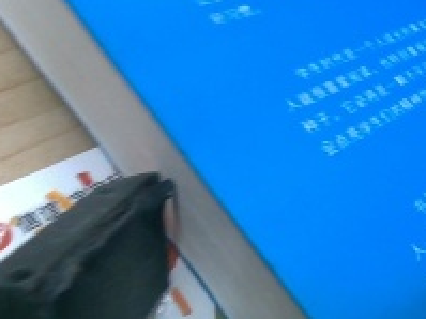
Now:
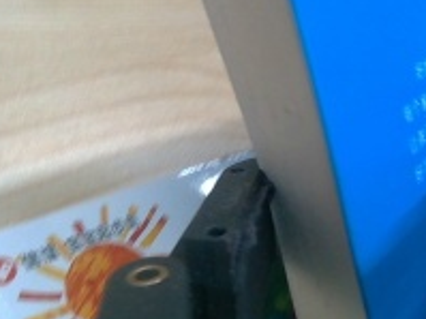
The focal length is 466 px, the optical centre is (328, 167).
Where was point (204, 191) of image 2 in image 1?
hidden
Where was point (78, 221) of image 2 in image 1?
[84, 172]
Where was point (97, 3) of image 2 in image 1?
out of view
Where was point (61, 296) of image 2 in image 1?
hidden
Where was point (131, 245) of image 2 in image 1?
hidden
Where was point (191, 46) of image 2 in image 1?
out of view
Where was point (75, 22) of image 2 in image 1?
out of view
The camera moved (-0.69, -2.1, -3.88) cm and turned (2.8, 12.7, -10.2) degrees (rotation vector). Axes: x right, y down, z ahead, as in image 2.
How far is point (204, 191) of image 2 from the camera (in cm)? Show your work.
In image 1: hidden, so can't triangulate
Depth ≈ 15.7 cm
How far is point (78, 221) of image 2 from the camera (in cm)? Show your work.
In image 1: (84, 172)
Lens distortion: small
Corrected for the turn = (84, 172) rotated by (-2.8, -12.7, 10.2) degrees = (-65, 137)
Disparity in x = -65 - 78 = -143 px
Pixels from centre = -65 - 328 = -393 px
Depth = (focal length × move right - pixels from centre × move ahead) / disparity = (466 × (-0.69) - (-393) × (-3.88)) / (-143) = (-321.54 - 1524.84) / (-143) = -1846.38 / (-143) = 12.9 cm
